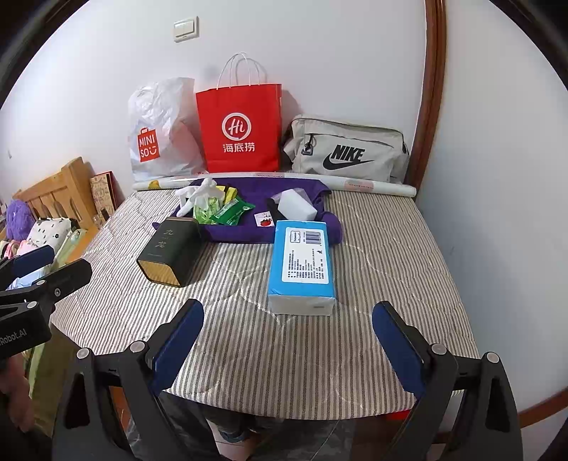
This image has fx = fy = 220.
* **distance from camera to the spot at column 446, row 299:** 32.8 centimeters
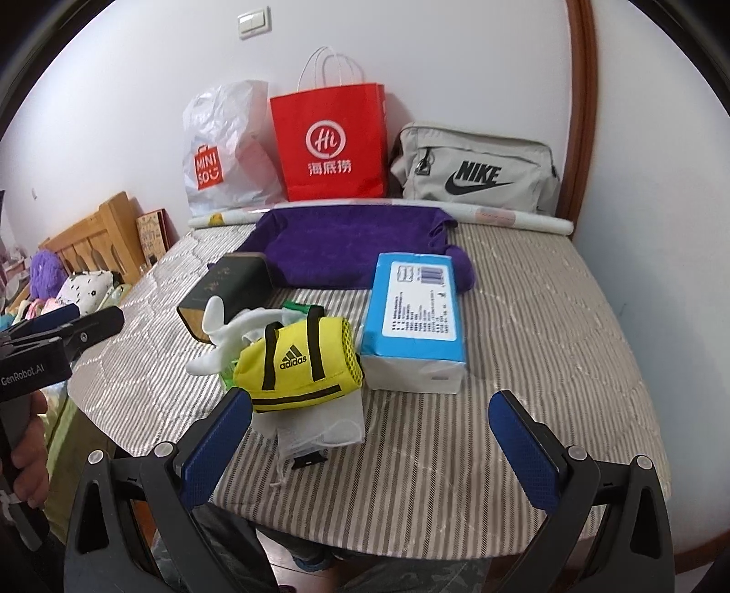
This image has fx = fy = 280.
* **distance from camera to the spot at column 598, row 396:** 23.1 centimeters
